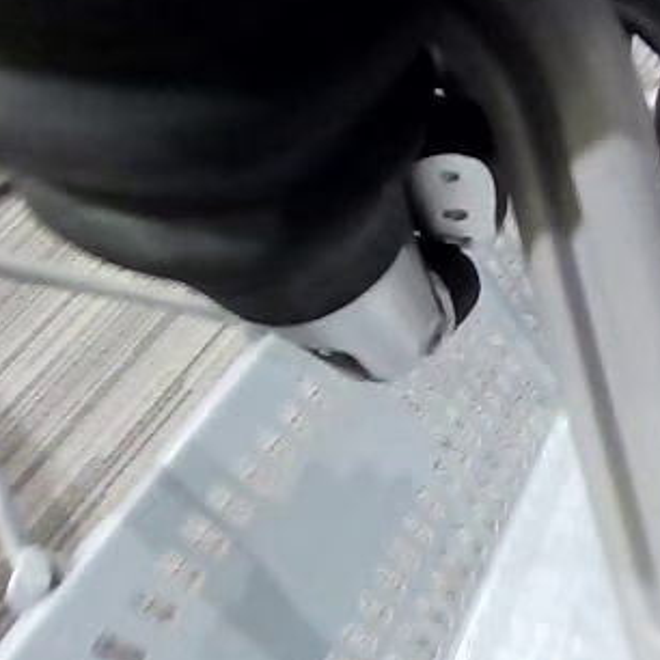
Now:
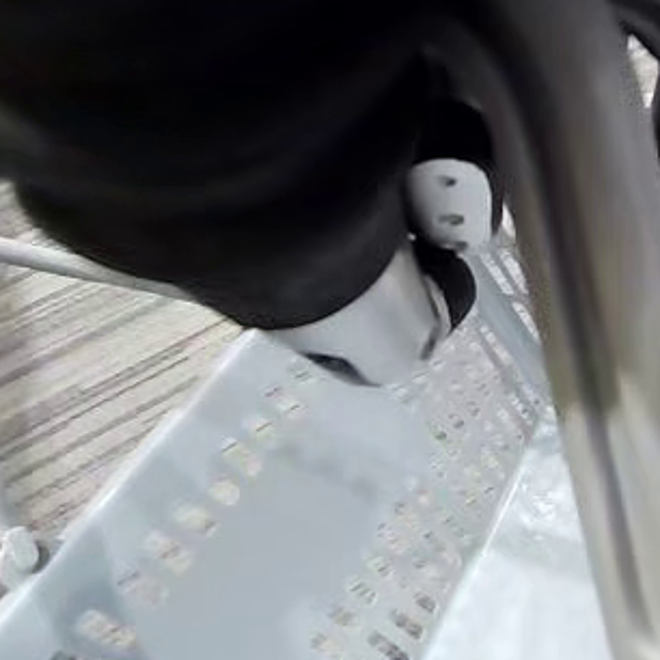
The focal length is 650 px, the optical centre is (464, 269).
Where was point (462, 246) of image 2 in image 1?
on the gripper
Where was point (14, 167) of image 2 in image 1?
on the gripper
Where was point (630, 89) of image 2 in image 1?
on the gripper
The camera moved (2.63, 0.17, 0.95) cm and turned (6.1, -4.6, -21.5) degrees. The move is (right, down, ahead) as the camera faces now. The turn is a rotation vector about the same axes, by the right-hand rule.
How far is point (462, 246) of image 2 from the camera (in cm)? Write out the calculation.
In image 1: it moves with the camera, so can't triangulate
Depth ≈ 11.9 cm
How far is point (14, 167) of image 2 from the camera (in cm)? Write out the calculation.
In image 1: it moves with the camera, so can't triangulate
Depth ≈ 6.5 cm
